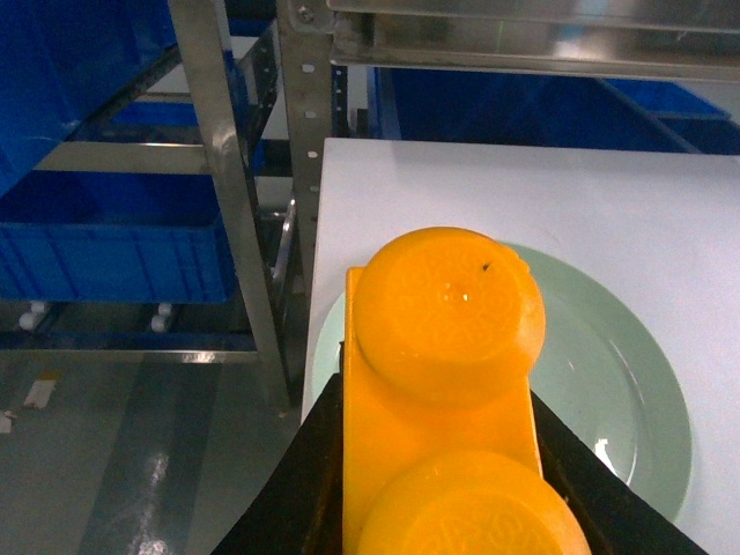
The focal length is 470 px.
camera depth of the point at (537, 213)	347 mm
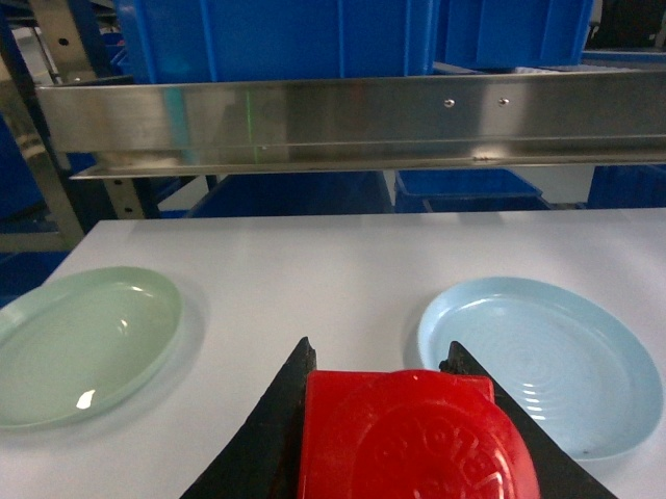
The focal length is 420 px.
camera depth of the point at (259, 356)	369 mm
